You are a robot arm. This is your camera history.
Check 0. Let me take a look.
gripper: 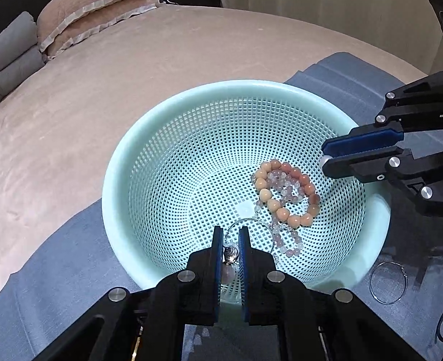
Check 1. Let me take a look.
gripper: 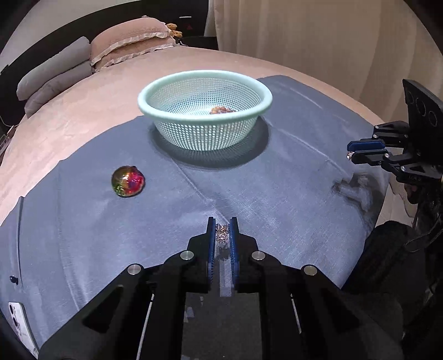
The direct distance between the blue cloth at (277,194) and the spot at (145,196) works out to 0.181 meters.
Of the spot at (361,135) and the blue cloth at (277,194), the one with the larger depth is the spot at (361,135).
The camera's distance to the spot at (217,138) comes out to 0.214 meters.
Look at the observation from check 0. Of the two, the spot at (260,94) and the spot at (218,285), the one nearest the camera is the spot at (218,285).
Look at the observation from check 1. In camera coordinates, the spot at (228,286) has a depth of 0.153 meters.
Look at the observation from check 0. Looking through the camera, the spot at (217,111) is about 0.213 meters away.
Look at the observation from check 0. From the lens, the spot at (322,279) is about 0.109 meters away.
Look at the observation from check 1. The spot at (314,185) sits 0.239 meters from the camera.
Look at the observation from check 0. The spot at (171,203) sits 0.205 meters from the camera.
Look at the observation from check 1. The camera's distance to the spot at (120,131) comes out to 0.293 meters.
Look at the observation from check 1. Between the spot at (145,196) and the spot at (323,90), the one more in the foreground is the spot at (145,196).
